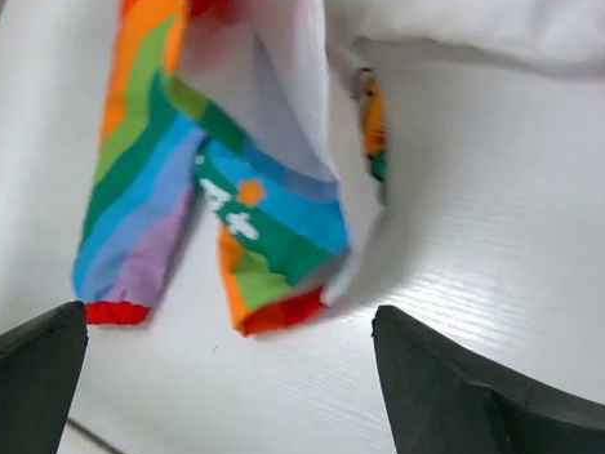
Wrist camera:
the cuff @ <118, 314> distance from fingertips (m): 0.300
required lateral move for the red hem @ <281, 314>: right
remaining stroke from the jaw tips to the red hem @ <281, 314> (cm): 11.5
